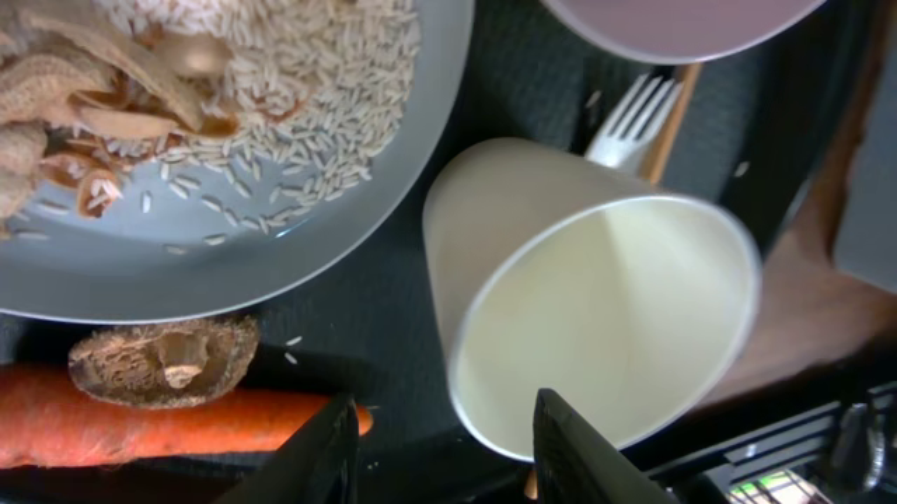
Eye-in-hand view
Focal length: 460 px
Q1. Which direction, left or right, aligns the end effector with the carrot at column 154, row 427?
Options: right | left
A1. left

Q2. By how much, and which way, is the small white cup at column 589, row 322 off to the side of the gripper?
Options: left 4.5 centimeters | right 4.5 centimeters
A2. right 4.5 centimeters

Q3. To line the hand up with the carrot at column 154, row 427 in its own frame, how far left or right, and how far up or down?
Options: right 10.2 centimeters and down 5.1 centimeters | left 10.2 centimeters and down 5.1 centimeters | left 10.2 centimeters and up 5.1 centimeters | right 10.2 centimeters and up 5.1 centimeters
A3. left 10.2 centimeters and down 5.1 centimeters

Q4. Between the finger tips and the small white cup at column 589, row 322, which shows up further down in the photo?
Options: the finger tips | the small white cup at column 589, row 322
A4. the finger tips

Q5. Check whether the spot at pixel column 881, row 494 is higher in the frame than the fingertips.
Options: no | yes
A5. no

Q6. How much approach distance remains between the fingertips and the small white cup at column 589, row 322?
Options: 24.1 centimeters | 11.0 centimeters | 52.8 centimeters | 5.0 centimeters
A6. 5.0 centimeters

